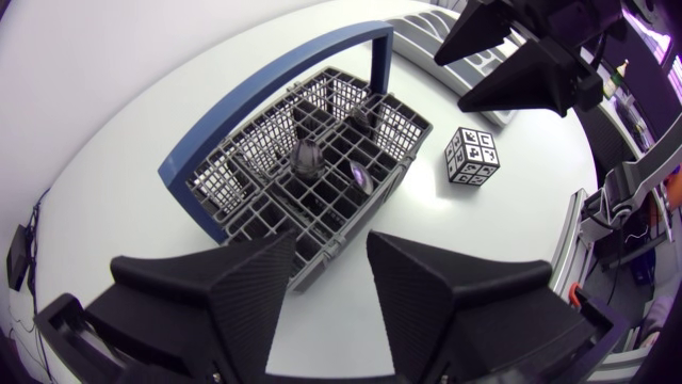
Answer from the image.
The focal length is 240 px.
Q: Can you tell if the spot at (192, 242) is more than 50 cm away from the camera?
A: No.
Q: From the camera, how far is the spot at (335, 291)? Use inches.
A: 10.4 in.
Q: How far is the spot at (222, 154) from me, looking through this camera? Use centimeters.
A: 21.9 cm.
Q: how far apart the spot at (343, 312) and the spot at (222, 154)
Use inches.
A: 8.7 in.
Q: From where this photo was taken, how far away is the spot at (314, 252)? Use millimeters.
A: 180 mm.
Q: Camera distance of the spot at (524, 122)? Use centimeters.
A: 40.5 cm.
